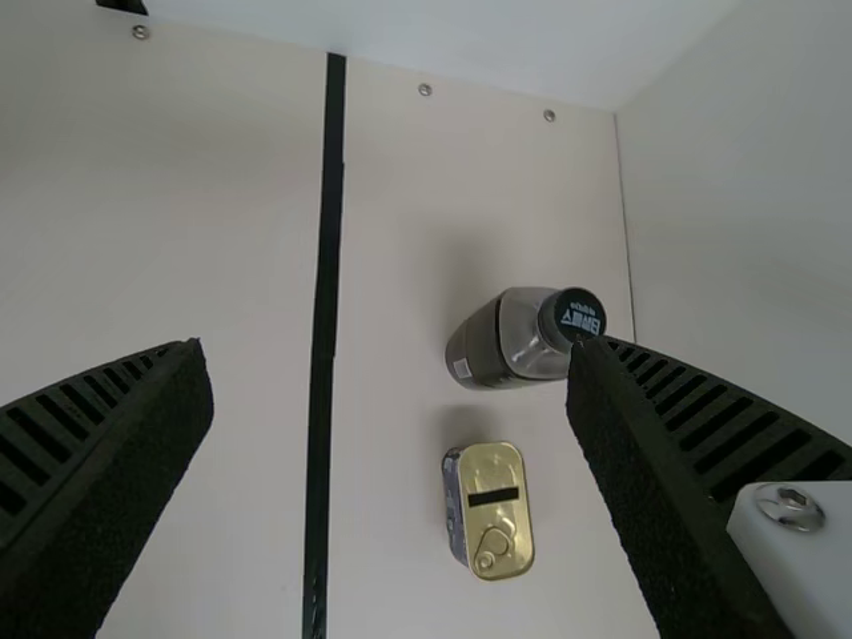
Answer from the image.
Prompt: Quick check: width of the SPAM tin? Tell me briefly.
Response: I'd say 6.5 cm.

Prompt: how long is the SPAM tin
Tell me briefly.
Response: 10.0 cm or so.

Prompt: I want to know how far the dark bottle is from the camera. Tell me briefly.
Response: I'd say 37.4 cm.

